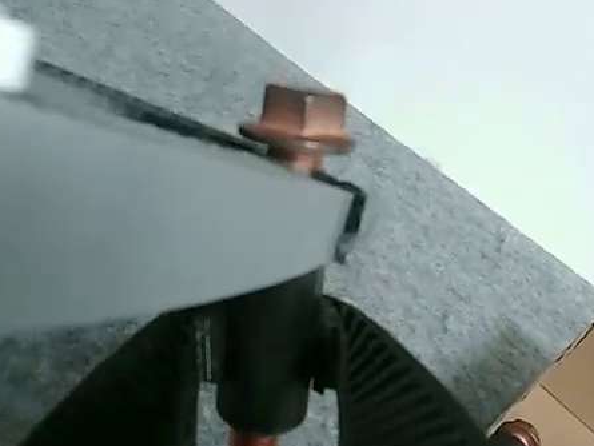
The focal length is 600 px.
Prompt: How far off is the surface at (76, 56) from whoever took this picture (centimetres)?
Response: 40.5 cm

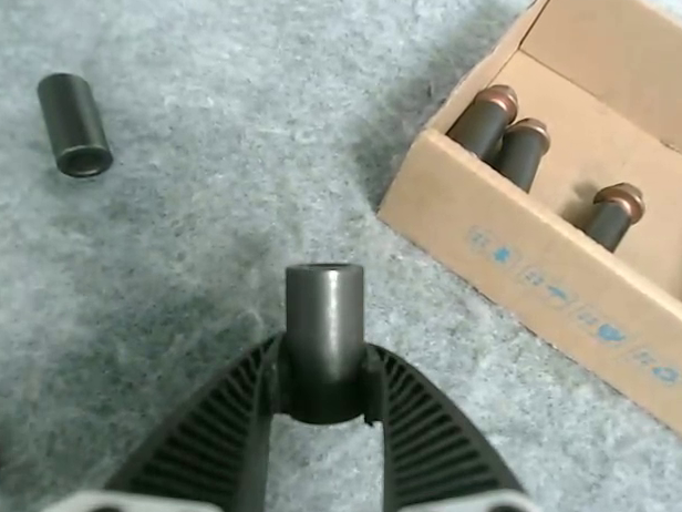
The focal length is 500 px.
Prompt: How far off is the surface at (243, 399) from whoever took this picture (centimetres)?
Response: 9.8 cm

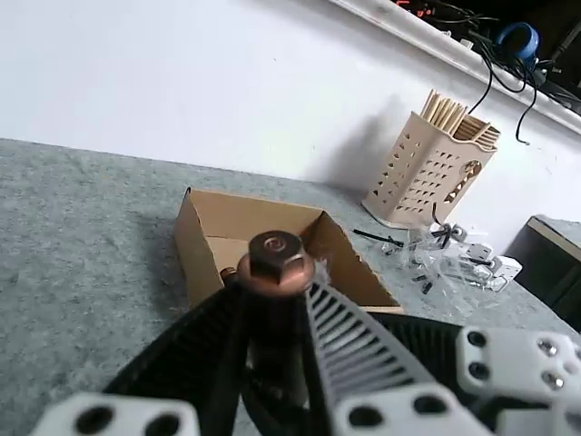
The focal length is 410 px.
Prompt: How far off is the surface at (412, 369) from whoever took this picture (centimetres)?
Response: 8.3 cm

